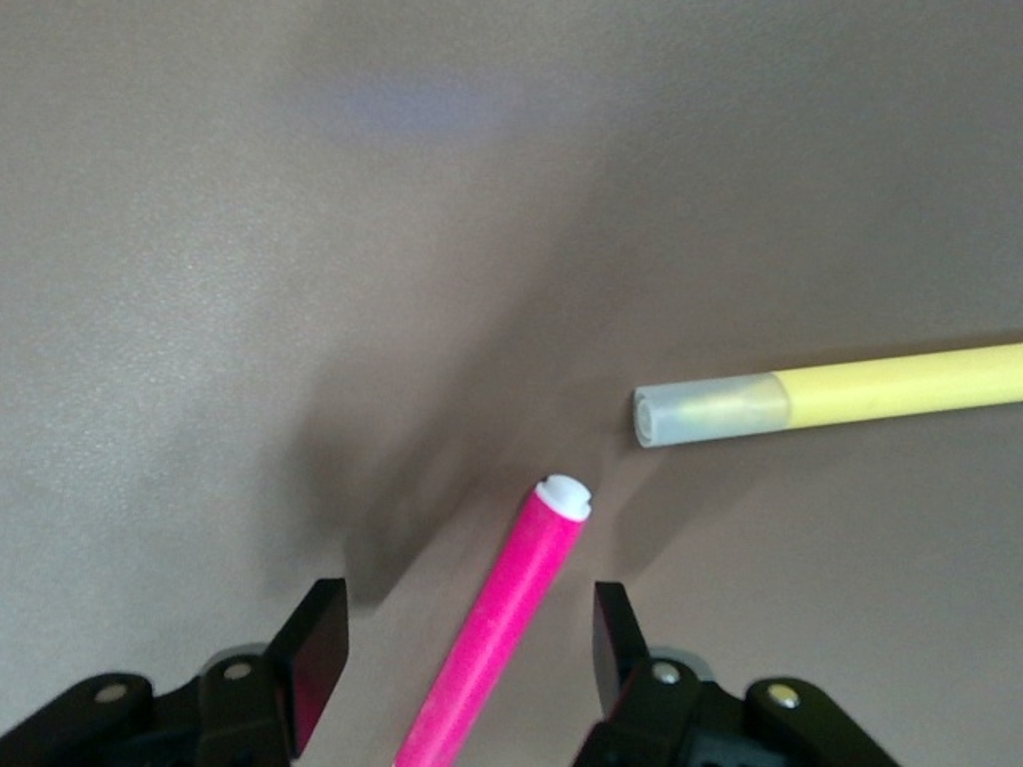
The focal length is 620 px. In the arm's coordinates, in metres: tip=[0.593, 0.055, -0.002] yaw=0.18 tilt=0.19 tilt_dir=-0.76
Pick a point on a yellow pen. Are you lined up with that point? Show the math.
Yellow pen: pixel (847, 398)
Where the gripper would land: (474, 611)
Error right in the picture: about 0.096 m
Error up in the picture: about 0.055 m
Picture right, in the arm's axes = (cos(yaw), sin(yaw)) = (cos(0.18), sin(0.18)) = (0.984, 0.179)
Picture up, in the arm's axes = (-sin(yaw), cos(yaw)) = (-0.179, 0.984)
Move = error right * picture right + error up * picture up = 0.096 * (0.984, 0.179) + 0.055 * (-0.179, 0.984) = (0.085, 0.071) m
Goal = tip + move = (0.593, 0.055) + (0.085, 0.071) = (0.678, 0.126) m
Distance to move = sqrt(0.085^2 + 0.071^2) = 0.111 m
Lined up (within 0.02 m)? 0.111 >= 0.02, so no
